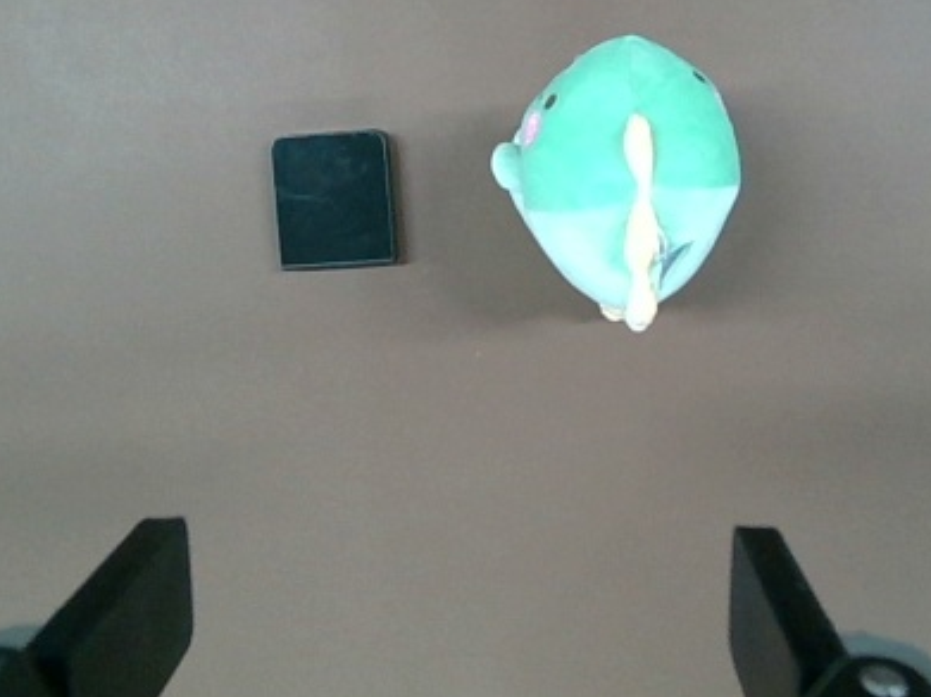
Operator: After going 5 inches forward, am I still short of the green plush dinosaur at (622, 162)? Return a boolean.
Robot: true
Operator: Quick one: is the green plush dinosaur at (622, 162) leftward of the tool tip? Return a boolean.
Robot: false
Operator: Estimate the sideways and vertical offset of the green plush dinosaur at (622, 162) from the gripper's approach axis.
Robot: 2.1 inches to the right; 2.1 inches up
